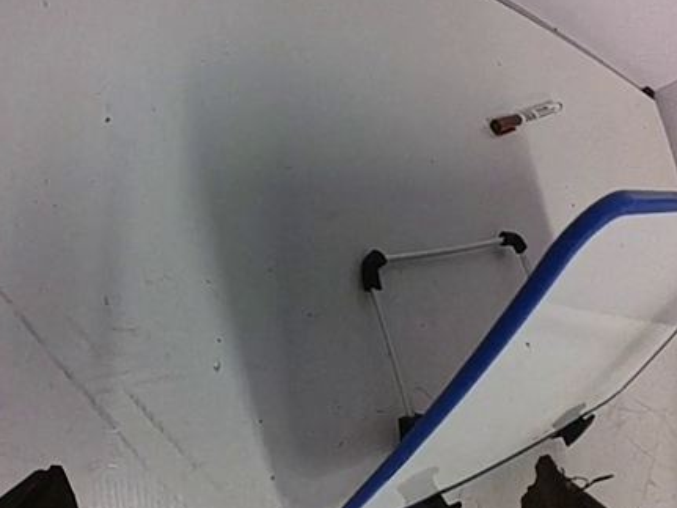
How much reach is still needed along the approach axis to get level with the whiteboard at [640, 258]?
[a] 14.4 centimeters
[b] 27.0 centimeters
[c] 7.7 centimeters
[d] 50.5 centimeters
c
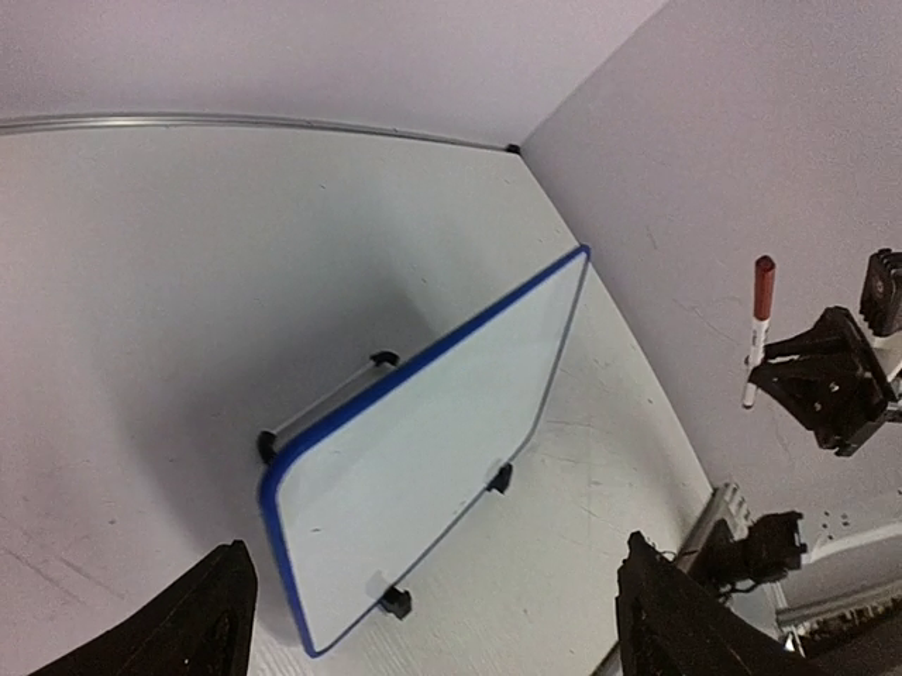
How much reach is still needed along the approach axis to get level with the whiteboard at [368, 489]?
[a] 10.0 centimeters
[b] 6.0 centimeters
a
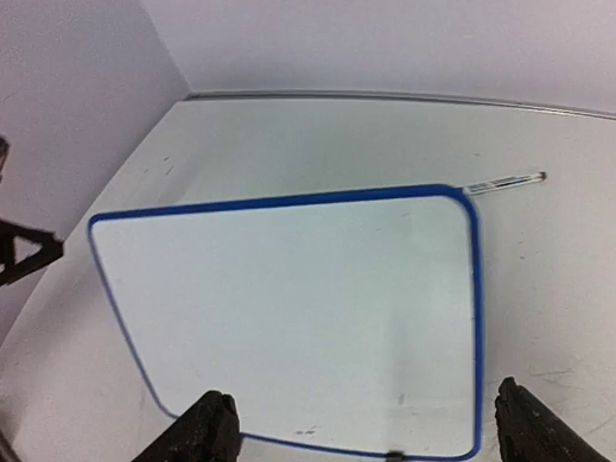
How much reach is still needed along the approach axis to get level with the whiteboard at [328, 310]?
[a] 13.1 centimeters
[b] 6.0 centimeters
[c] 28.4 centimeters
a
